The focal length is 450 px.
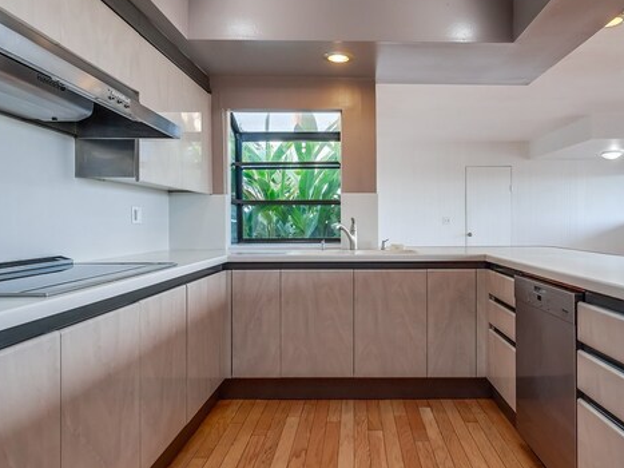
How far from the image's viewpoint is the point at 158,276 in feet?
5.89

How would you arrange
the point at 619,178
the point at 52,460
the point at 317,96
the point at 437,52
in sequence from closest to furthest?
the point at 52,460 < the point at 437,52 < the point at 317,96 < the point at 619,178

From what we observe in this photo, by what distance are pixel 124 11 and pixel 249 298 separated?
1588mm

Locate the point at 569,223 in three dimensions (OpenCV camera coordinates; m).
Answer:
(4.45, -0.17, 7.48)

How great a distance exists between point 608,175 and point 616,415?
767 cm

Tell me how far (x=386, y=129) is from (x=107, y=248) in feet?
16.0

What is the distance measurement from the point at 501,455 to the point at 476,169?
20.6ft

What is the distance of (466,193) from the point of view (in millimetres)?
7545

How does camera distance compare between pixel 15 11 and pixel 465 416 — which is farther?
pixel 465 416

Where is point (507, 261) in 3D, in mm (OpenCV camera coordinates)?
(984, 138, 2207)

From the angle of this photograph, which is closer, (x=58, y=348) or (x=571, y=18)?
(x=58, y=348)

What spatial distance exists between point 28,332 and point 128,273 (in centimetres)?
57

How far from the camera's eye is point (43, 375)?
1.13 meters

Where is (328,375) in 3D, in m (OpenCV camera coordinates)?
(0.10, 0.85, 2.70)

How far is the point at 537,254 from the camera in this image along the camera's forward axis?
240 cm

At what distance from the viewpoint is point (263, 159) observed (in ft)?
13.0

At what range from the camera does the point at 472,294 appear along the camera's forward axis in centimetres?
263

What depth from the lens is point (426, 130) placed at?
663 centimetres

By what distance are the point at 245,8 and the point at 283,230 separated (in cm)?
179

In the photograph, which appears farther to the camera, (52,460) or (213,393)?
(213,393)

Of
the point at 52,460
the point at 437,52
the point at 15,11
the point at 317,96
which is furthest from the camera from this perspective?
the point at 317,96

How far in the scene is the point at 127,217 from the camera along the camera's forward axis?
266cm

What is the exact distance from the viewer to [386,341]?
2.68 meters
